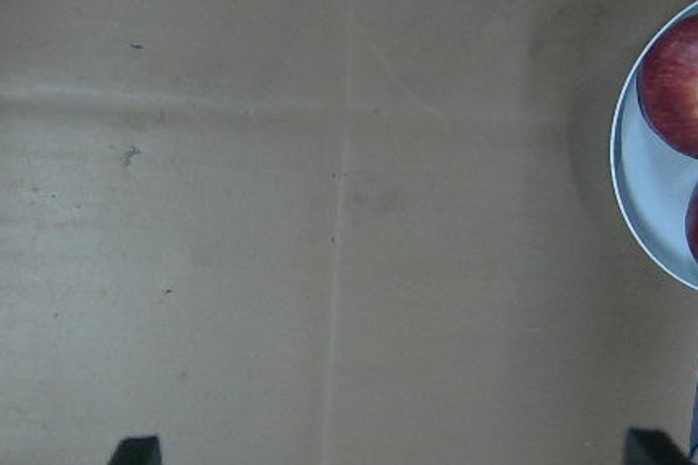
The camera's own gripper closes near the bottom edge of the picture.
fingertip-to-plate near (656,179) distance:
12.9 in
